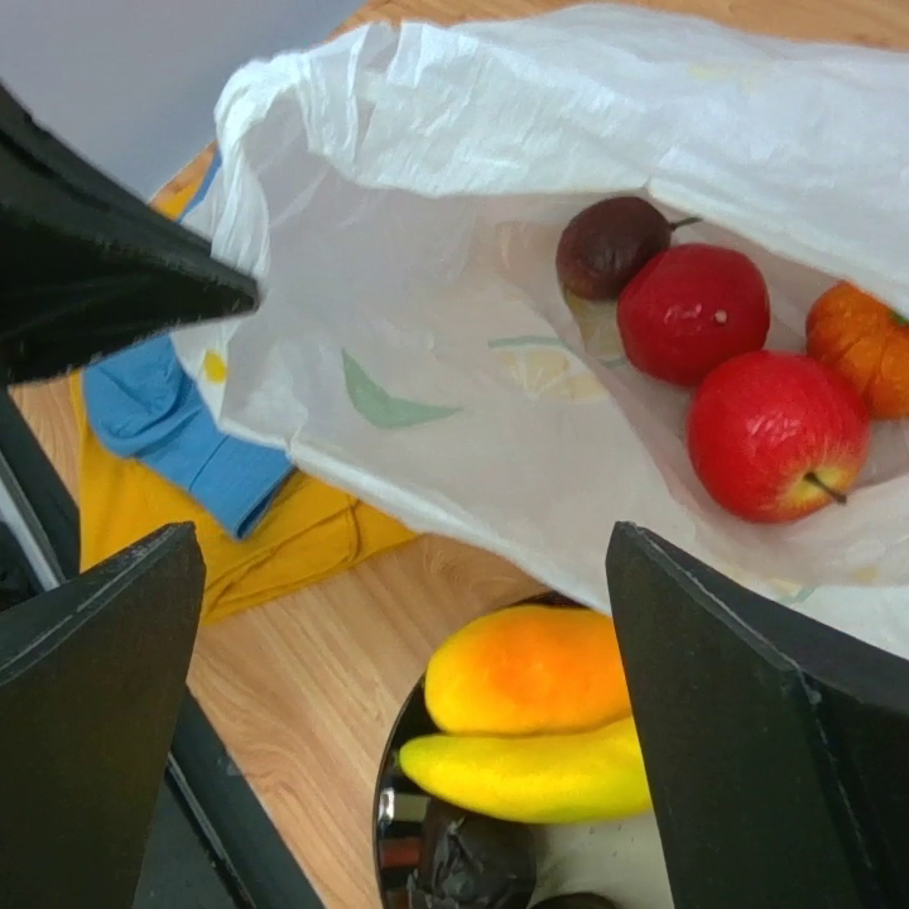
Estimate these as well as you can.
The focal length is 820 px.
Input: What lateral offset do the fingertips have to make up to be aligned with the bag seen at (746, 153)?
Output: Right by 10.2 cm
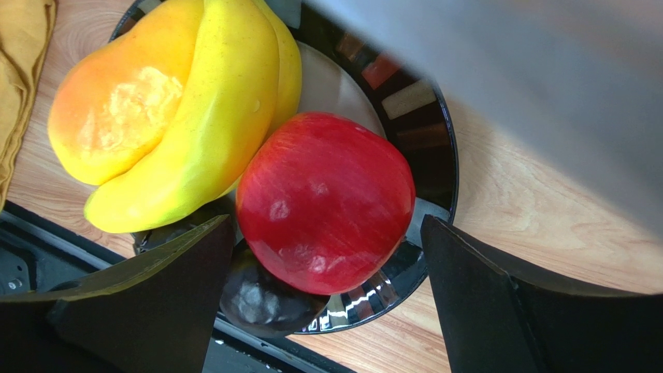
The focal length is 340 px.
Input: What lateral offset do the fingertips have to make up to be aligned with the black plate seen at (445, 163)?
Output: Right by 5.7 cm
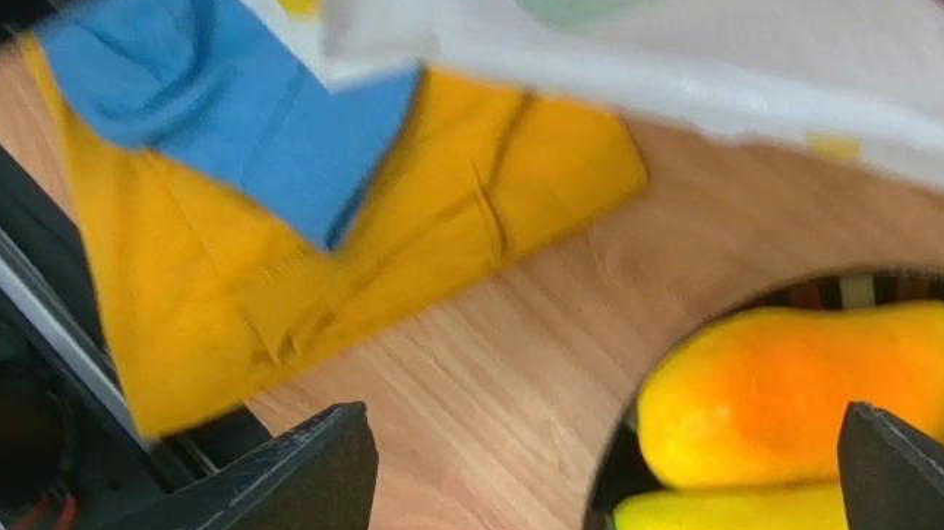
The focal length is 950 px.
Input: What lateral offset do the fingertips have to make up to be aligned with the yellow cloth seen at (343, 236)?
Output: Left by 11.3 cm
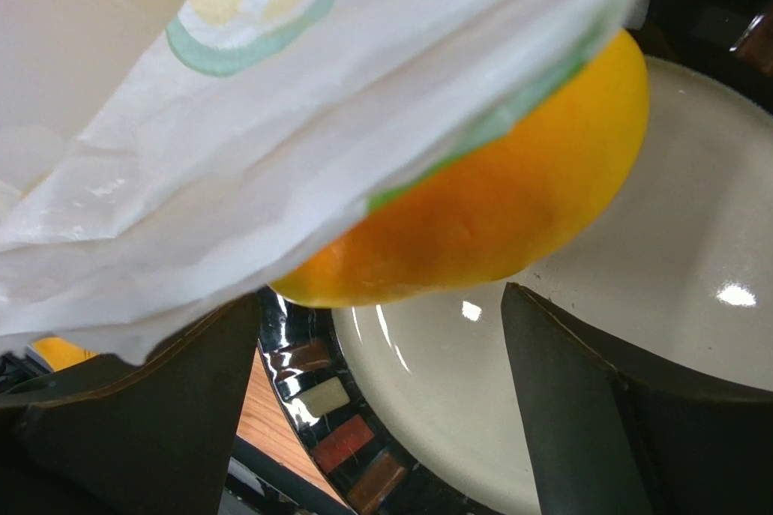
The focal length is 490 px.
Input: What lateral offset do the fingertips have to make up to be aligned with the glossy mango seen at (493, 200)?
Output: Right by 2.4 cm
